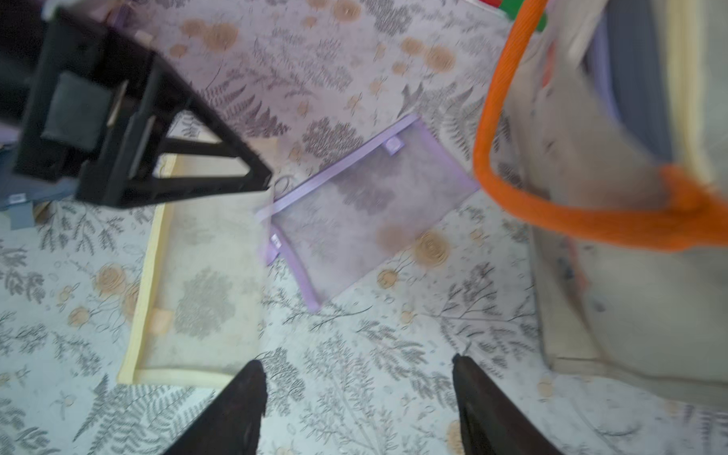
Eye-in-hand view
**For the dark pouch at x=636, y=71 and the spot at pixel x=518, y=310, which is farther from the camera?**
The spot at pixel x=518, y=310.

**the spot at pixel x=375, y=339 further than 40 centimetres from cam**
No.

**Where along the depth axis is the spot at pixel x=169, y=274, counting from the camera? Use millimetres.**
267 millimetres.

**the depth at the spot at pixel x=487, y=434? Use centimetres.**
7.6 centimetres.

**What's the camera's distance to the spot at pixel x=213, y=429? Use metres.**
0.065 metres.

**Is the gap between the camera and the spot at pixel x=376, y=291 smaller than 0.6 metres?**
Yes.

